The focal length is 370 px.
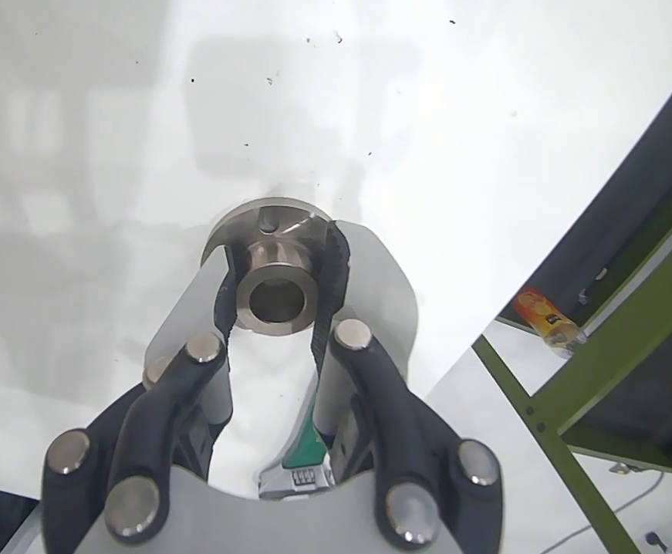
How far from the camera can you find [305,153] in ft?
0.386

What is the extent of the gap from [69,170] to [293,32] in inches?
3.29

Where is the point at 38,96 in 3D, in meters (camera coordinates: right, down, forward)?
(-0.089, -0.054, 0.095)

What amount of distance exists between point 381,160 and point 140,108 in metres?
0.078

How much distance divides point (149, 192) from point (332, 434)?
9.4 centimetres

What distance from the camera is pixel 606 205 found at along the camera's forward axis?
2.482ft

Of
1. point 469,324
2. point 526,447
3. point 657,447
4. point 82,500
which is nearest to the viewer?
point 82,500

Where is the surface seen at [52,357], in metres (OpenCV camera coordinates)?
(-0.125, 0.036, 0.147)

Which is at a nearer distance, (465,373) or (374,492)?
(374,492)

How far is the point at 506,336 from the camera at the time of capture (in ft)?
3.469

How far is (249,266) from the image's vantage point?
0.110 metres

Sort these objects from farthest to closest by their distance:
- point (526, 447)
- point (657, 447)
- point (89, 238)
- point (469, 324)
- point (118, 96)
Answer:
point (526, 447), point (657, 447), point (469, 324), point (89, 238), point (118, 96)

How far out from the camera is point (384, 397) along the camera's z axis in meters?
0.074

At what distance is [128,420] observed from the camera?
0.216 ft

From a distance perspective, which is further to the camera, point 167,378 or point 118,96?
point 118,96

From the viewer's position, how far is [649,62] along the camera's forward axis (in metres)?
0.119

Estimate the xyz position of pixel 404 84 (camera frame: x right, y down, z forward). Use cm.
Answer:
(2.0, -5.8, 11.2)

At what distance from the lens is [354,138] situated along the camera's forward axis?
11.8cm

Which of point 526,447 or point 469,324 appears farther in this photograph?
point 526,447

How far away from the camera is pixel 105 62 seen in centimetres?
9.4

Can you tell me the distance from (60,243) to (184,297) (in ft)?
0.219

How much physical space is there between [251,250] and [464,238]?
80 millimetres

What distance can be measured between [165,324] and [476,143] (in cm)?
11.1
